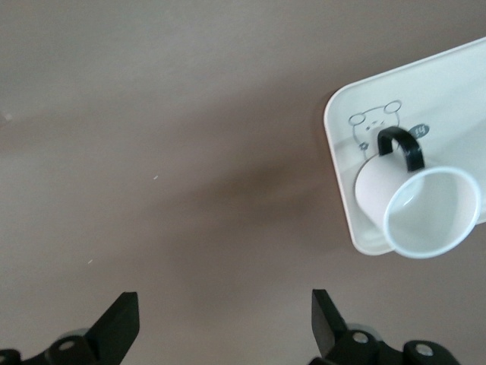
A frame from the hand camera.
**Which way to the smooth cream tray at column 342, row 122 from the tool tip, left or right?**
right

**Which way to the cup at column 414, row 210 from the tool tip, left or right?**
right

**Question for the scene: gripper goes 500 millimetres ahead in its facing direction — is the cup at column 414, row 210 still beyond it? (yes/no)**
No

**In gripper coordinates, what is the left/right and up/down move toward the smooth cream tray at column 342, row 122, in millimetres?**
right 117; up 117

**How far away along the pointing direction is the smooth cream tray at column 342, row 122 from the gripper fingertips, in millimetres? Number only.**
171

